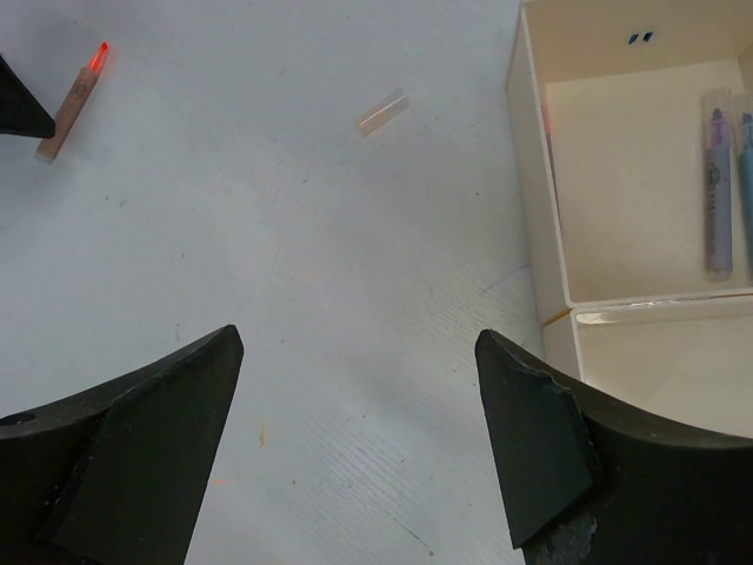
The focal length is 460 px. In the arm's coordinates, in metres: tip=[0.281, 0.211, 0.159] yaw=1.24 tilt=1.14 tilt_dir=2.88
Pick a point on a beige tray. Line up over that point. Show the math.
Beige tray: pixel (537, 236)
Going straight down, the gripper lands at: (400, 371)
Error right in the image ≈ 0.082 m
Error up in the image ≈ 0.073 m
Image right, in the arm's axes = (cos(yaw), sin(yaw)) = (cos(1.24), sin(1.24)) = (0.325, 0.946)
Image up, in the arm's axes = (-sin(yaw), cos(yaw)) = (-0.946, 0.325)
Move = error right × image right + error up × image up = 0.082 × (0.325, 0.946) + 0.073 × (-0.946, 0.325) = (-0.042, 0.101) m
New position = tip + move = (0.281, 0.211) + (-0.042, 0.101) = (0.239, 0.312) m
Length of the move = √((-0.042)² + 0.101²) = 0.109 m
Lined up to begin with (within 0.02 m)? 0.109 ≥ 0.02, so no
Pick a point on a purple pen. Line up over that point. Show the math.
Purple pen: pixel (718, 188)
Going straight down, the gripper lands at: (400, 371)
Error right in the image ≈ 0.189 m
Error up in the image ≈ 0.103 m
Image right, in the arm's axes = (cos(yaw), sin(yaw)) = (cos(1.24), sin(1.24)) = (0.325, 0.946)
Image up, in the arm's axes = (-sin(yaw), cos(yaw)) = (-0.946, 0.325)
Move = error right × image right + error up × image up = 0.189 × (0.325, 0.946) + 0.103 × (-0.946, 0.325) = (-0.036, 0.212) m
New position = tip + move = (0.281, 0.211) + (-0.036, 0.212) = (0.245, 0.423) m
Length of the move = √((-0.036)² + 0.212²) = 0.215 m
Lined up to begin with (within 0.02 m)? 0.215 ≥ 0.02, so no
